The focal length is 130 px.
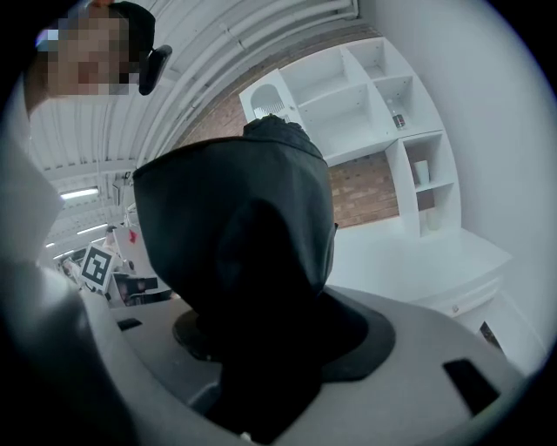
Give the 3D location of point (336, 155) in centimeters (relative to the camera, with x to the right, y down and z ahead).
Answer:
(25.8, -30.9, 55.1)

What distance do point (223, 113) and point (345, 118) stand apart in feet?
3.865

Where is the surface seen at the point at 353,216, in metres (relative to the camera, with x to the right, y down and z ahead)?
(0.507, -0.037, 0.849)

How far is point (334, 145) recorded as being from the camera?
72.4cm

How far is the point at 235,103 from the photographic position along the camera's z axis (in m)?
0.990

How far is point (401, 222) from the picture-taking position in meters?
0.638

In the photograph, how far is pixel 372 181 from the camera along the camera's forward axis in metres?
0.747

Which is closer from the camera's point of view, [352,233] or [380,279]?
[380,279]

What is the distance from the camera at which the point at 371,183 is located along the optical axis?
0.755m

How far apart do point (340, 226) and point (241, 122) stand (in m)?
1.237

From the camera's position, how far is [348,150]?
52.4cm

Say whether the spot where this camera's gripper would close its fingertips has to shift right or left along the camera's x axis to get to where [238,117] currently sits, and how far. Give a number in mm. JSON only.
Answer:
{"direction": "left", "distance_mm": 385}

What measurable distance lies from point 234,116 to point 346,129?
1.026 metres

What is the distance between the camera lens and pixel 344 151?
1.749 feet

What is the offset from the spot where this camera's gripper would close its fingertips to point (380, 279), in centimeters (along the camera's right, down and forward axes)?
(36.7, 15.4, 28.1)

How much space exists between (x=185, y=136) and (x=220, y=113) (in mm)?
689

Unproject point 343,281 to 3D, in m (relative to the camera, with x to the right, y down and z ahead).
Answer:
(0.243, 0.234, 0.459)

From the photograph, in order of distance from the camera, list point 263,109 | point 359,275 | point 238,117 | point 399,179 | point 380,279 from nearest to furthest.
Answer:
point 380,279
point 359,275
point 399,179
point 263,109
point 238,117

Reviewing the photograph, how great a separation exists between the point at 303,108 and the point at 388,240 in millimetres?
829

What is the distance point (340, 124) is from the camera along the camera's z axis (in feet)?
2.207

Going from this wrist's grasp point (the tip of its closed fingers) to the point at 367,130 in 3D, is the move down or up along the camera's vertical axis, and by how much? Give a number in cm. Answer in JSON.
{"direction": "up", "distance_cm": 60.7}

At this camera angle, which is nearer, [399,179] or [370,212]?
[399,179]

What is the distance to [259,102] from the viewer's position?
624 millimetres

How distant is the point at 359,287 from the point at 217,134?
166.4cm

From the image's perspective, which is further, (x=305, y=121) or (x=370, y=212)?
(x=370, y=212)

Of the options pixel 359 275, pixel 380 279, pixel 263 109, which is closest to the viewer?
pixel 380 279

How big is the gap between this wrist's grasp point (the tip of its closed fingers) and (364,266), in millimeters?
544
